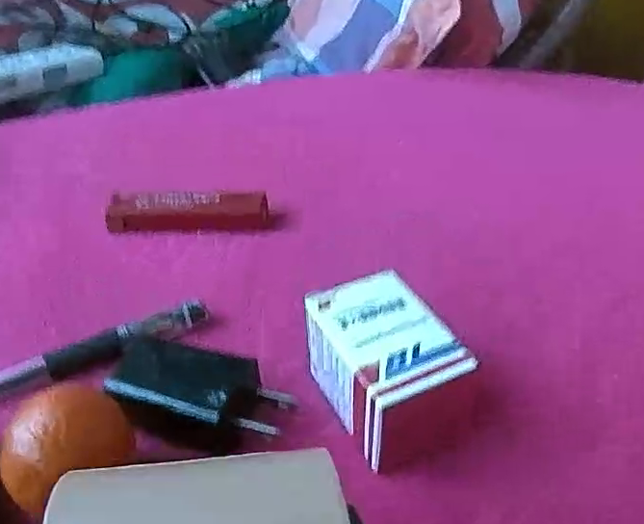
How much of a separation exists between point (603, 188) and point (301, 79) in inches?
9.03

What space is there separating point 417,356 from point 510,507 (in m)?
0.053

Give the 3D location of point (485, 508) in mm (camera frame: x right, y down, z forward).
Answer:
(50, 69, 159)

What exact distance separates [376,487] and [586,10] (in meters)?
0.455

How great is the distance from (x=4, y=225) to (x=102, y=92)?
24.1 cm

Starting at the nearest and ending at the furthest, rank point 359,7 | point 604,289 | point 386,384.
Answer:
point 386,384, point 604,289, point 359,7

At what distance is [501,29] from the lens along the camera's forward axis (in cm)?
42.6

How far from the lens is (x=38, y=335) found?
0.221m

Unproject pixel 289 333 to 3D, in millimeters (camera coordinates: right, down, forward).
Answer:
(-12, 26, 219)

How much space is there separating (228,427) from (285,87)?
30.5cm

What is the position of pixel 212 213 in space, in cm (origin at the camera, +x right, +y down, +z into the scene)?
(-5.0, -2.3, 27.0)

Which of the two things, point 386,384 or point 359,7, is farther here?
point 359,7

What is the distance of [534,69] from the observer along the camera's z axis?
1.498 ft

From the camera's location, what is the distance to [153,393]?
170mm

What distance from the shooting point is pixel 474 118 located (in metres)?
0.368

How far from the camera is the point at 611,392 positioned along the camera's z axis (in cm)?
19.3

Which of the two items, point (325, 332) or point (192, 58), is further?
point (192, 58)

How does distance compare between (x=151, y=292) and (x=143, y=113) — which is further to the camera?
(x=143, y=113)

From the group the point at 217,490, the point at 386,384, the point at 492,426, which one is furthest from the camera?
the point at 492,426

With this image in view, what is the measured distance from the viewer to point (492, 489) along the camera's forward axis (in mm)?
164

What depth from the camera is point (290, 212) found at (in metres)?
0.286

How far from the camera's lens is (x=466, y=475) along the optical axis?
16.8 cm

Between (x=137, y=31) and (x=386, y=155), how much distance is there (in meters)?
0.538
